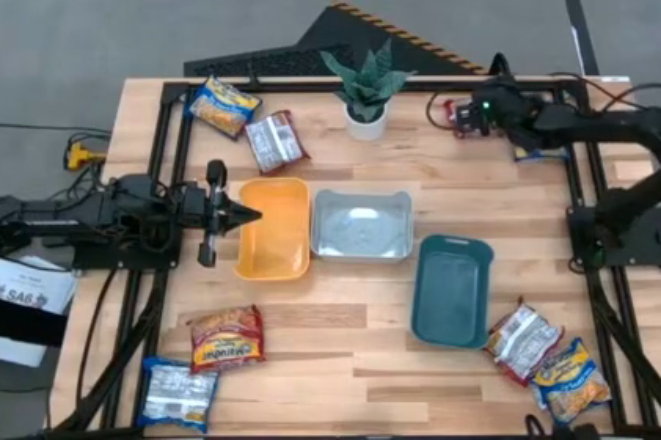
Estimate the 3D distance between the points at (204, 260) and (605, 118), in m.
0.677
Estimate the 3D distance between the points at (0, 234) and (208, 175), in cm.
37.8
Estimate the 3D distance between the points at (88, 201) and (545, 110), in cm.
80.5
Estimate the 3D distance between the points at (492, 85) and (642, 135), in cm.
27.2
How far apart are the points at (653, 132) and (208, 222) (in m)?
0.709
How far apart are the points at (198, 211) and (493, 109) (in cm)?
53.7
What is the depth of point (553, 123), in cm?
83.4
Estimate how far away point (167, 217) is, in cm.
85.6
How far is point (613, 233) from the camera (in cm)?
91.4
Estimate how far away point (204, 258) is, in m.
0.827
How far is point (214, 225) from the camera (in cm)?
85.9
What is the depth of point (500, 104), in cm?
89.0
